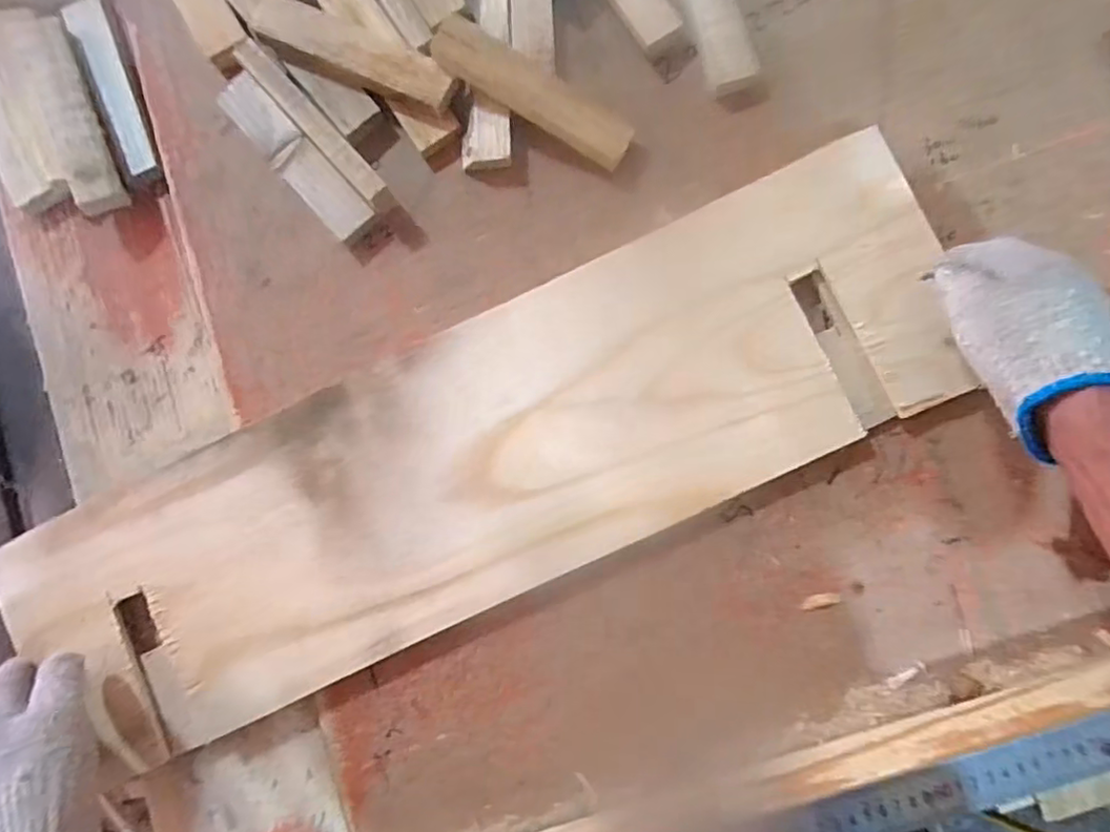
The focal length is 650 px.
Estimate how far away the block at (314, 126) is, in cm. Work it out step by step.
Edges: (240, 43), (391, 209)
Physical size ≈ 17.0 cm
Size in pixels = sqrt((391 - 240)^2 + (209 - 43)^2) = 224 px
Distance from the camera = focal length * physical size / size in pixels = 650 * 17.0 / 224 = 49.3 cm
